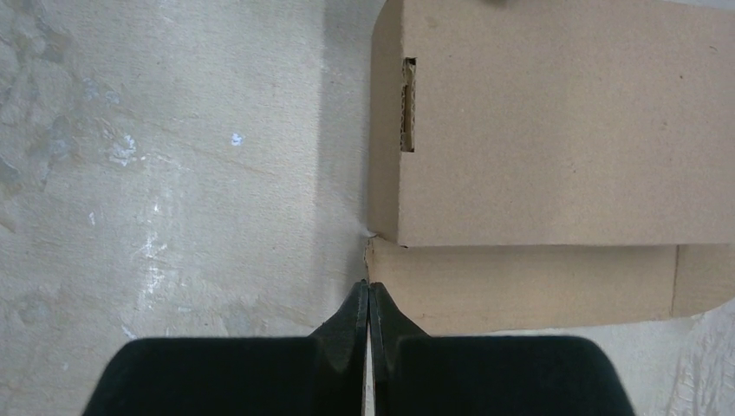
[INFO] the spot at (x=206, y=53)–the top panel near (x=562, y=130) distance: 0.144 metres
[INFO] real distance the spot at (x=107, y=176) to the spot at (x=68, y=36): 0.056 metres
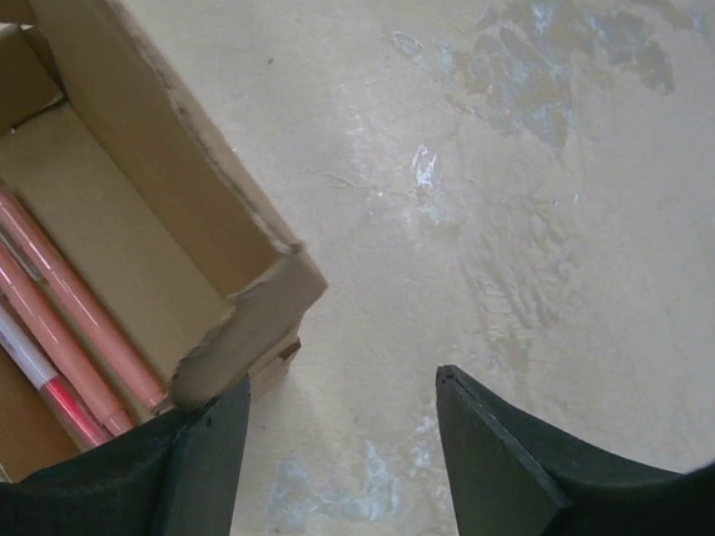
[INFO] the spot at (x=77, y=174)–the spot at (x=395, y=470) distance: 0.203 metres
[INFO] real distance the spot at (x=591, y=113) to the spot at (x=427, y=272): 0.141 metres
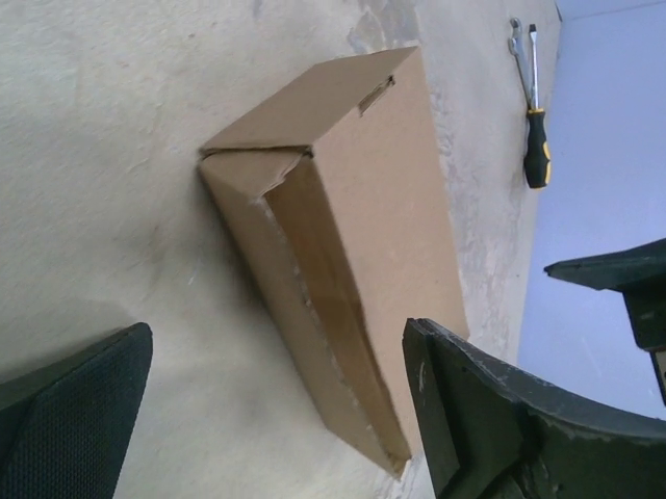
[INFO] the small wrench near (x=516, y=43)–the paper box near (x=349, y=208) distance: 0.447 metres
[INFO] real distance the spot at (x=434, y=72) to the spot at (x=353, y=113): 0.209 metres
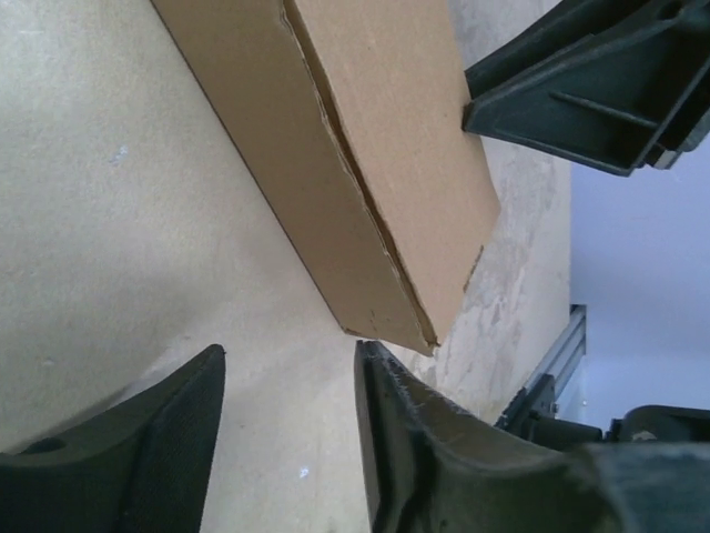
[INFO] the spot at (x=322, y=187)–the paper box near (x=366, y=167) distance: 0.018 metres
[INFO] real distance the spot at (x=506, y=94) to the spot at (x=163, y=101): 0.140 metres
